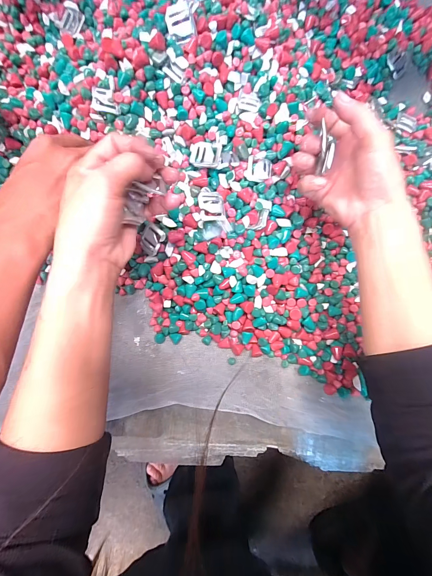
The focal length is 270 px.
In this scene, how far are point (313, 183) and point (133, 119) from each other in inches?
8.61

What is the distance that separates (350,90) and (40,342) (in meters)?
0.47

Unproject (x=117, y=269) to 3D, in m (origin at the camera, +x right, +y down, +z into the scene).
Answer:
(-0.079, -0.015, 0.218)

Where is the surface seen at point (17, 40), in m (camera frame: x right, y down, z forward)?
(-0.259, -0.323, 0.357)

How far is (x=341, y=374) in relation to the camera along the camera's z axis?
35.2cm

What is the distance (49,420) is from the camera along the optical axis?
19.6 centimetres

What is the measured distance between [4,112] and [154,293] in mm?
281

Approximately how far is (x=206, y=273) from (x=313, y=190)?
146mm

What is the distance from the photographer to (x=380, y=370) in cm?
24.0

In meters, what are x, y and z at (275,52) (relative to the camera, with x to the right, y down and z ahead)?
(0.073, -0.286, 0.332)

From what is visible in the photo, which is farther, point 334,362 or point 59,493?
point 334,362

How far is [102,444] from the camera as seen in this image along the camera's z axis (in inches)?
9.29

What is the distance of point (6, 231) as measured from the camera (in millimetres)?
219

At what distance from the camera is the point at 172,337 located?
1.153ft

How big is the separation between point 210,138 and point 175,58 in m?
0.09

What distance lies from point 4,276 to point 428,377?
1.108ft

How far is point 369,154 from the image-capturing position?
23.0 centimetres

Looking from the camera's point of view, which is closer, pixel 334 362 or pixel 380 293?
pixel 380 293

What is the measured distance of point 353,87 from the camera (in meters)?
0.37

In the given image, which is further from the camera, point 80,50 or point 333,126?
point 80,50

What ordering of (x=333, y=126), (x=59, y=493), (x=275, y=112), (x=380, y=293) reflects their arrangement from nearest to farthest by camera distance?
(x=59, y=493)
(x=380, y=293)
(x=333, y=126)
(x=275, y=112)

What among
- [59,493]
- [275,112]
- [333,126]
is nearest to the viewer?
[59,493]

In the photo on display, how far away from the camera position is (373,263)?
24.7 cm
